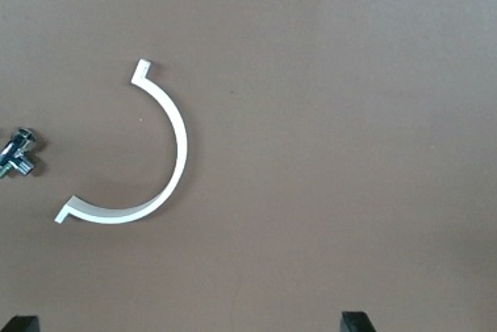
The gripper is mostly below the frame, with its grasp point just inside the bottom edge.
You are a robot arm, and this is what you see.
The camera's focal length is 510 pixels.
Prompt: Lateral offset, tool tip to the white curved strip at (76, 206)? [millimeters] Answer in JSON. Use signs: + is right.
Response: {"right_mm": -149}

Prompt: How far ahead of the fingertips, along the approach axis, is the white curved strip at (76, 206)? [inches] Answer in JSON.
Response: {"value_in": 14.8}

